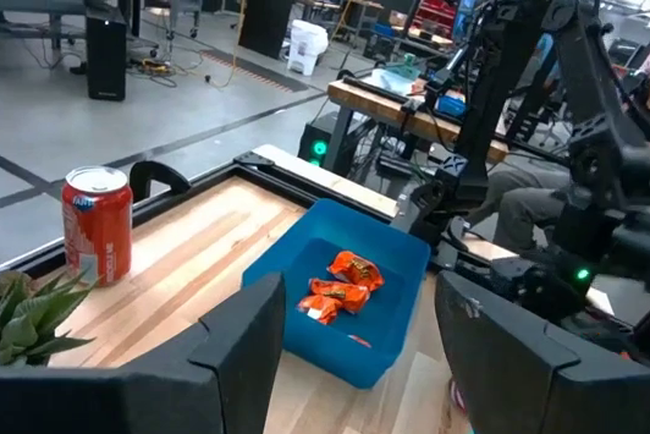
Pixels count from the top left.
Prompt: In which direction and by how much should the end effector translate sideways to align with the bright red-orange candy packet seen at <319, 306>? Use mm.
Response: Close to 22 mm left.

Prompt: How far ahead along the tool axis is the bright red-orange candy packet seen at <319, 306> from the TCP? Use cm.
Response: It's 31.2 cm.

